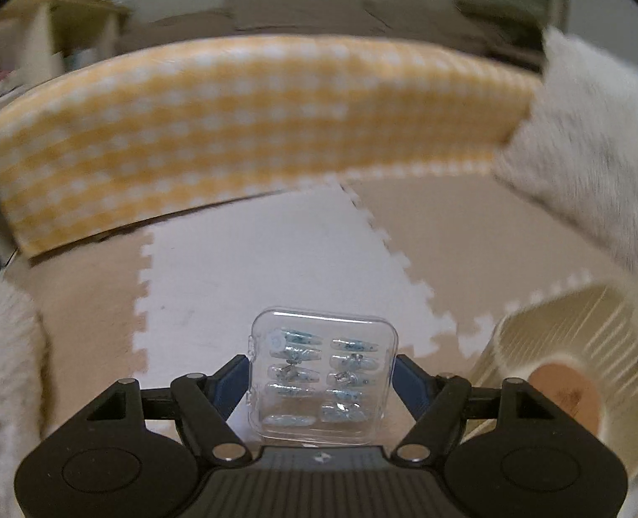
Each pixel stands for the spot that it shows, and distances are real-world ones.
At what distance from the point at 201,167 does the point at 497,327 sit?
1.225 ft

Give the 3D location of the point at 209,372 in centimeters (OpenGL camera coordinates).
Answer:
(-9.1, -9.3, -23.6)

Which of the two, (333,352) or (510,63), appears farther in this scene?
(510,63)

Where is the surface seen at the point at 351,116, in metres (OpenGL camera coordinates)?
(0.043, 0.191, -0.384)

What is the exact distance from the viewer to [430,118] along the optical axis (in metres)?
0.421

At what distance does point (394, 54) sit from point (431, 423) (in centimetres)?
42.6

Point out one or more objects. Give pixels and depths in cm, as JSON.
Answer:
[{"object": "round cork coaster", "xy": [569, 391], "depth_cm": 19.8}, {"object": "cream lattice basket", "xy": [573, 339], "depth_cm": 22.3}]

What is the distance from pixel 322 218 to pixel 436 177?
0.804 feet

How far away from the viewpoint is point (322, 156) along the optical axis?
426 millimetres

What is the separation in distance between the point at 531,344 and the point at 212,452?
0.831 ft

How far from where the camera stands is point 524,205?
46.5 cm

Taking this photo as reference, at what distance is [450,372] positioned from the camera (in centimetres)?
23.8

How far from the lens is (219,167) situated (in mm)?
386

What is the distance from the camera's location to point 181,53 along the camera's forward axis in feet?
0.902

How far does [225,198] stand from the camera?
1.390ft

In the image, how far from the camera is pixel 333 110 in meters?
0.371

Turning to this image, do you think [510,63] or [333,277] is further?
[510,63]

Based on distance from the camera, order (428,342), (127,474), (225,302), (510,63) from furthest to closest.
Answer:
1. (510,63)
2. (225,302)
3. (428,342)
4. (127,474)
